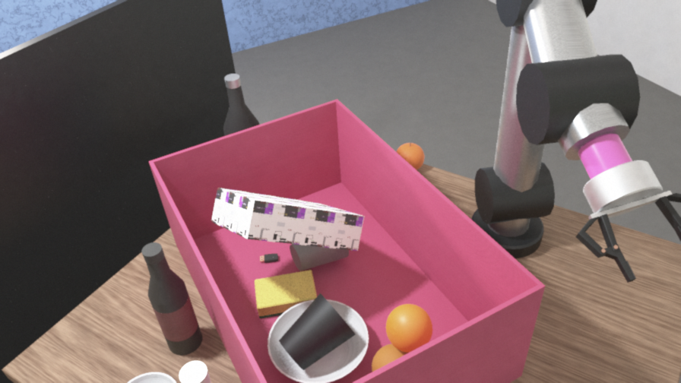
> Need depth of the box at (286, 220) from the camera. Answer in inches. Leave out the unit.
35.7
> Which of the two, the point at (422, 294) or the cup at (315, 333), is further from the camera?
point at (422, 294)
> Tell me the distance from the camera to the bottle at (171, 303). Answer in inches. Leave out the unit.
36.2
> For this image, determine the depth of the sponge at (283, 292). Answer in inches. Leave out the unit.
41.6
